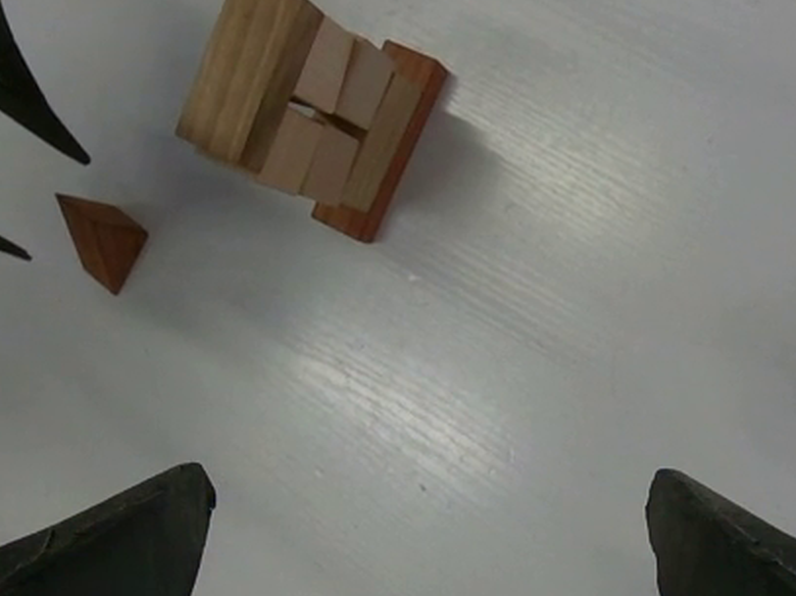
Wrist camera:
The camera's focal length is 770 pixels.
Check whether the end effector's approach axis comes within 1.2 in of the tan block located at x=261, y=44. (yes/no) no
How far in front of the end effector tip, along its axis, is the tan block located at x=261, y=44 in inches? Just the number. 6.7
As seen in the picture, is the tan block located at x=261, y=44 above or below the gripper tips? above
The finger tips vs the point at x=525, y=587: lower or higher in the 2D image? higher
